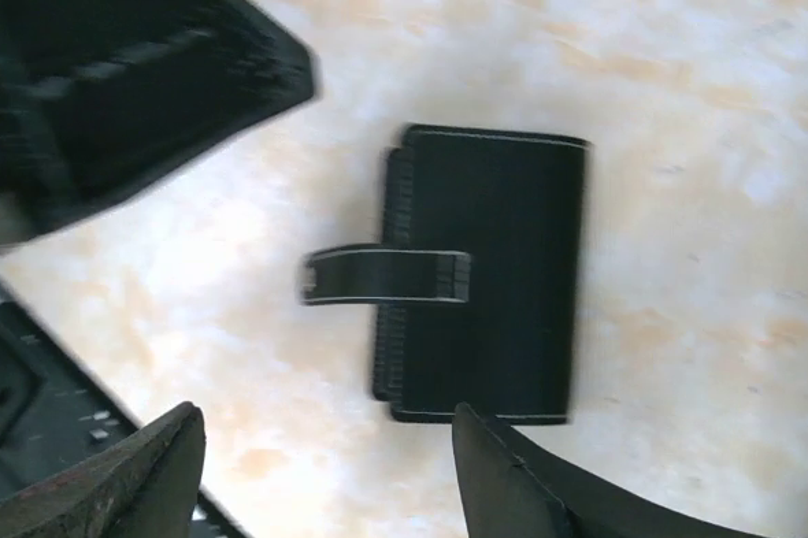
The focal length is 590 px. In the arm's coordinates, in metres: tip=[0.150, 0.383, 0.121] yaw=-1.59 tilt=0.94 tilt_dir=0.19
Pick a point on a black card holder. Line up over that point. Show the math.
Black card holder: at (464, 277)
Where the gripper would land: (385, 396)
Gap right in the picture ≈ 0.029 m
Gap up in the picture ≈ 0.044 m
Picture right, in the arm's axes = (cos(yaw), sin(yaw)) = (cos(-1.59), sin(-1.59)) = (-0.019, -1.000)
Picture up, in the arm's axes = (-sin(yaw), cos(yaw)) = (1.000, -0.019)
Move = gap right × picture right + gap up × picture up = 0.029 × (-0.019, -1.000) + 0.044 × (1.000, -0.019) = (0.043, -0.030) m
Goal = tip + move = (0.150, 0.383) + (0.043, -0.030) = (0.193, 0.353) m
Distance to move = √(0.043² + (-0.030)²) = 0.052 m
Already lined up (within 0.02 m)? 0.052 ≥ 0.02, so no
